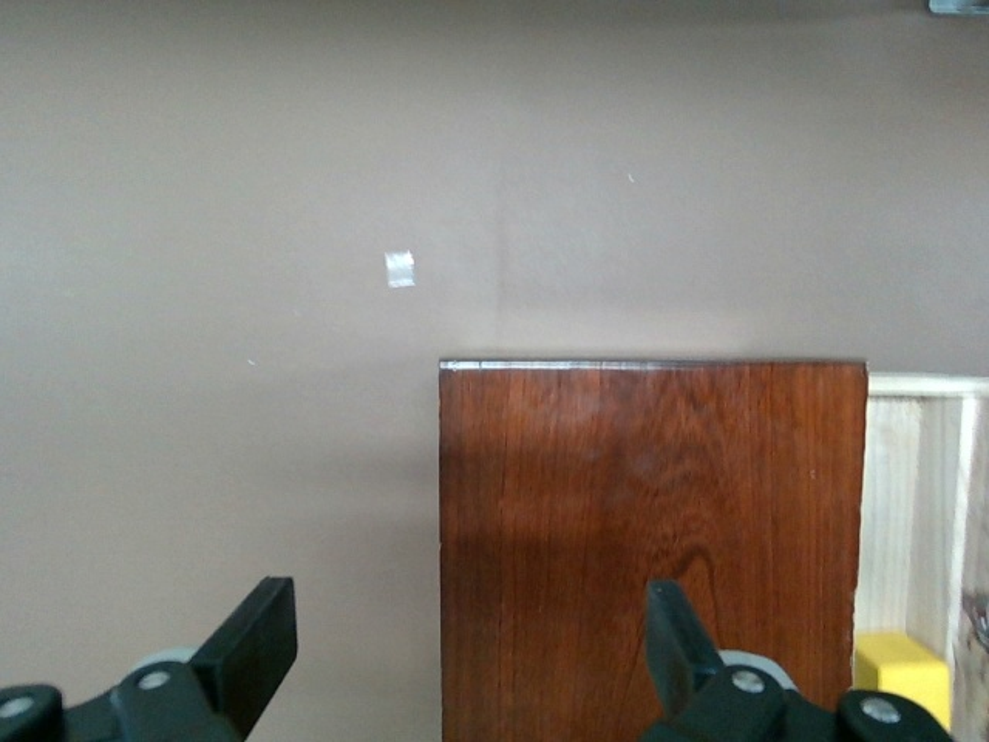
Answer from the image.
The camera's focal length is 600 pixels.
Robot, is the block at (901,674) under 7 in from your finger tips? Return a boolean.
false
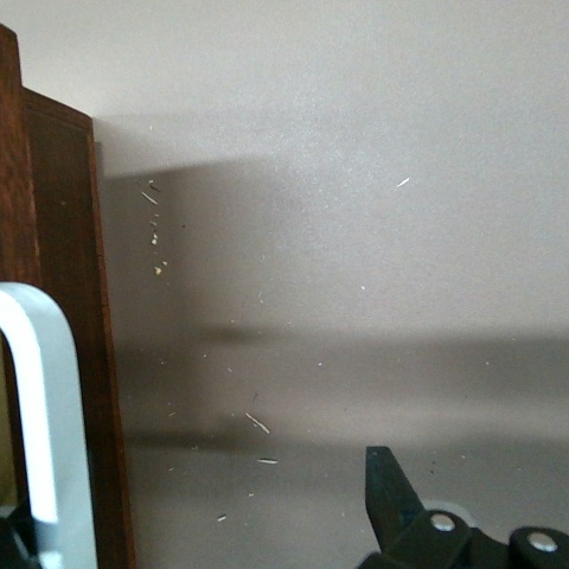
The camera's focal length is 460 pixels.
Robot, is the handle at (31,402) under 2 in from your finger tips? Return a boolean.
false
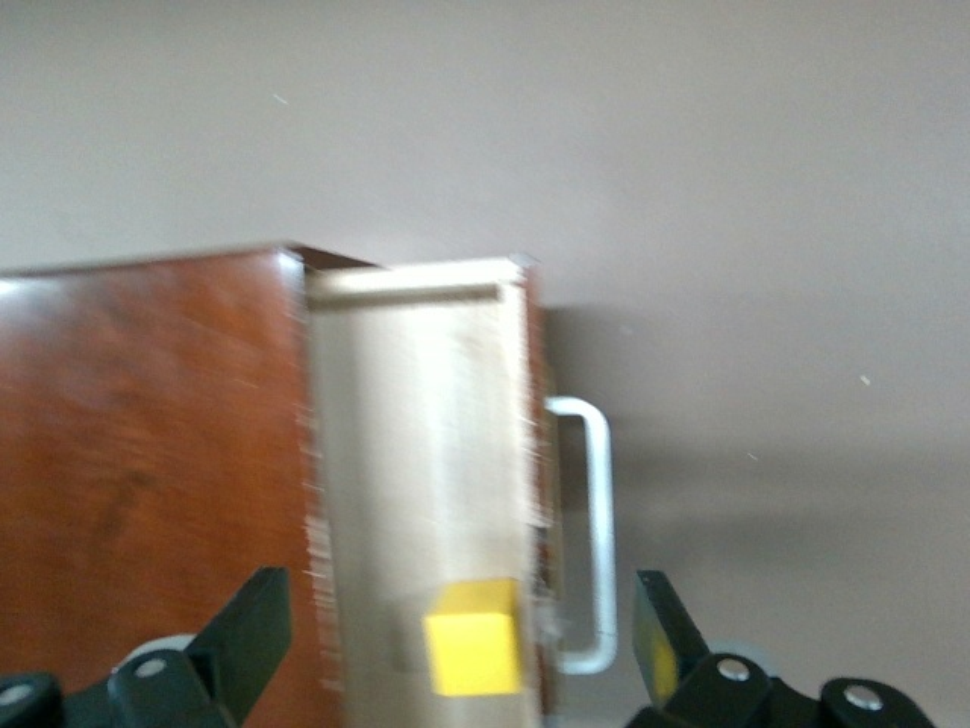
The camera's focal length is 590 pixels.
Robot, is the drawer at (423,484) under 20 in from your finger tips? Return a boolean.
true
